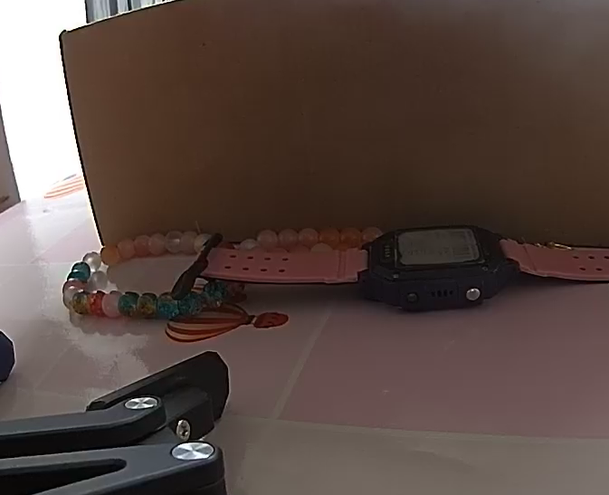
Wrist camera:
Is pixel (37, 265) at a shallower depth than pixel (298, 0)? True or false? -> False.
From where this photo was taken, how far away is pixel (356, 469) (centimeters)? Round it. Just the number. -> 15
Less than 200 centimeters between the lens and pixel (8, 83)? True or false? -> True.
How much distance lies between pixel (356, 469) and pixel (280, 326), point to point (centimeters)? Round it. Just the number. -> 9
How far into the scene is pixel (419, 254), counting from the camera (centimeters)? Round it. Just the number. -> 23
